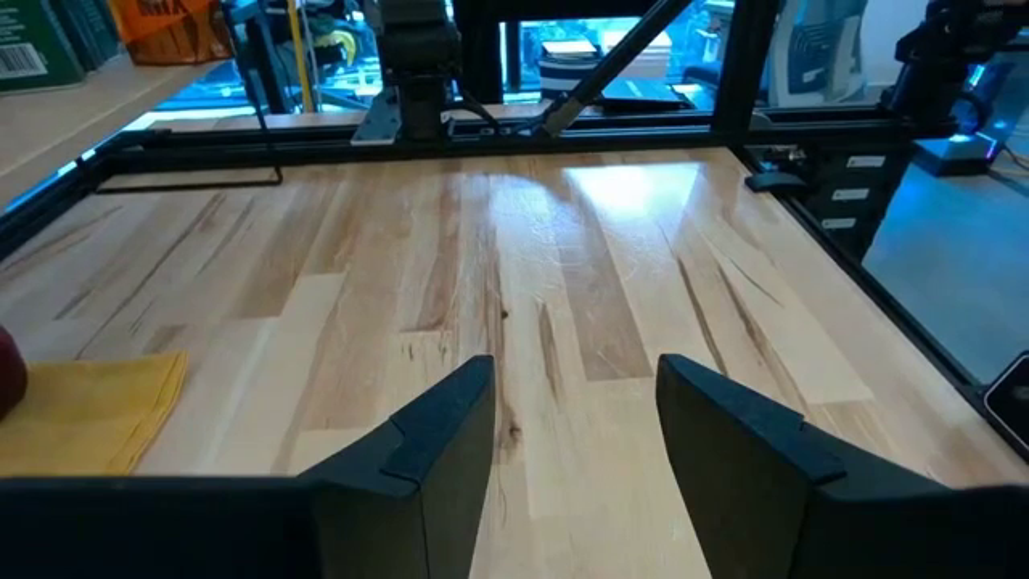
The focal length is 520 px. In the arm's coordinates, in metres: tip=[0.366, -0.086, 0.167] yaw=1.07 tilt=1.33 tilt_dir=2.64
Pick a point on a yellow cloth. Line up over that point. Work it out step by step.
Yellow cloth: at (81, 428)
Where the gripper would land: below the picture
Error right in the picture ~ -0.270 m
Error up in the picture ~ 0.127 m
Picture right, in the arm's axes = (cos(yaw), sin(yaw)) = (cos(1.07), sin(1.07)) = (0.480, 0.877)
Picture up, in the arm's axes = (-sin(yaw), cos(yaw)) = (-0.877, 0.480)
Move = error right * picture right + error up * picture up = -0.270 * (0.480, 0.877) + 0.127 * (-0.877, 0.480) = (-0.241, -0.176) m
New position = tip + move = (0.366, -0.086) + (-0.241, -0.176) = (0.125, -0.262) m
Length of the move = sqrt((-0.241)**2 + (-0.176)**2) = 0.298 m
Lined up before the move (within 0.02 m)? 0.298 >= 0.02, so no
